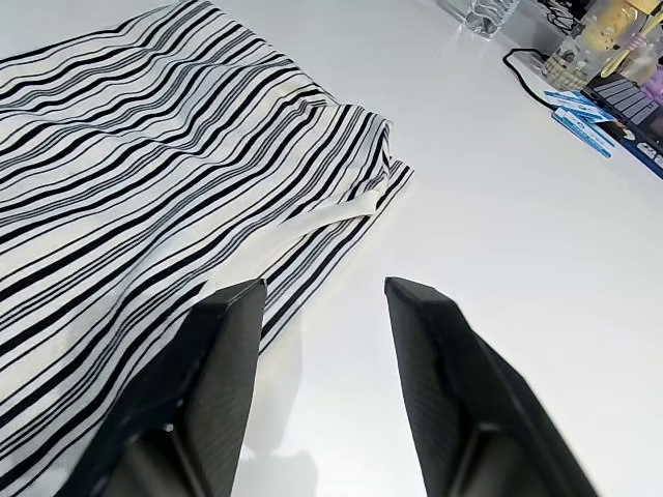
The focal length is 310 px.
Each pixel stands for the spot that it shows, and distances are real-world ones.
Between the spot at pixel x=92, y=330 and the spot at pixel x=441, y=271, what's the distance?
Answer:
About 217 millimetres
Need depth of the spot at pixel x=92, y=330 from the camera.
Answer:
About 144 millimetres
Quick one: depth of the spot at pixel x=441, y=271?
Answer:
About 238 millimetres
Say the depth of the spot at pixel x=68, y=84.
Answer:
About 217 millimetres
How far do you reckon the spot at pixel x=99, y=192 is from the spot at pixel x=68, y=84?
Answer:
About 105 millimetres
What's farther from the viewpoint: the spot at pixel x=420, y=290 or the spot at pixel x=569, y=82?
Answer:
The spot at pixel x=569, y=82
